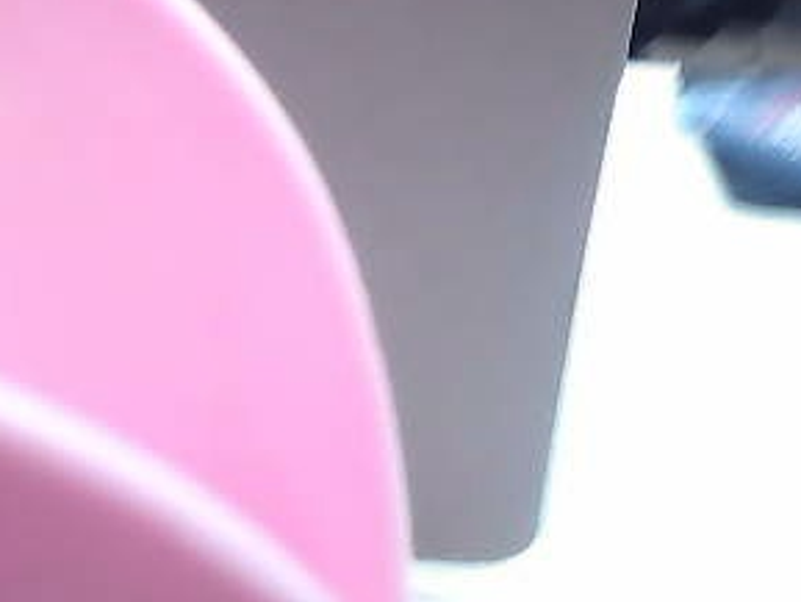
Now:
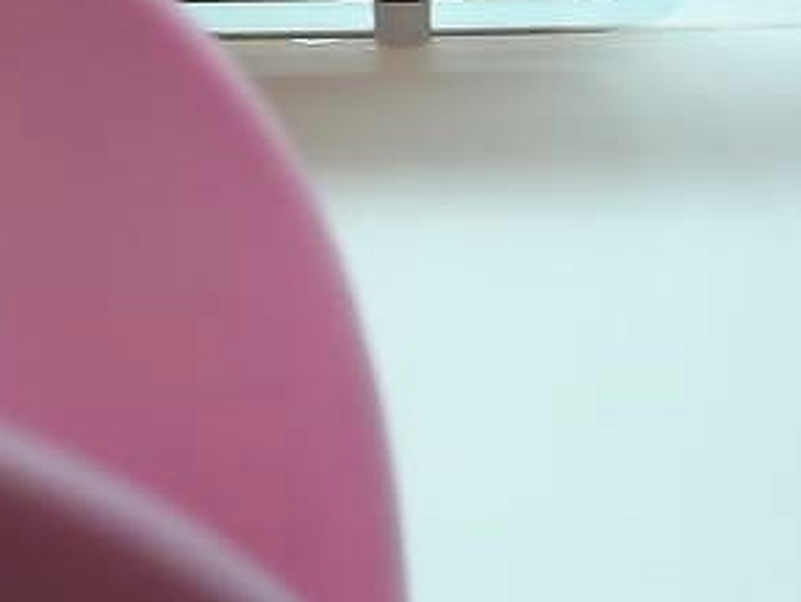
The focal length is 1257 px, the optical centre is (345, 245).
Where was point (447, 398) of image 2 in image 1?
out of view
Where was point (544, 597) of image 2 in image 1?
out of view
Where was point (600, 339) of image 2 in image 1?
out of view
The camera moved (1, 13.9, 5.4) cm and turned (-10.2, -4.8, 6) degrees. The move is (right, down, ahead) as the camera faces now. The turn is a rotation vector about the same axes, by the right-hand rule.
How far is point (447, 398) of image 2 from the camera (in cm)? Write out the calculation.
Same point in image 1: out of view, so can't triangulate
Depth by eye ~ 35.2 cm
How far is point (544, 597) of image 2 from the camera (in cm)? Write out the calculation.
Same point in image 1: out of view, so can't triangulate
Depth by eye ~ 29.9 cm
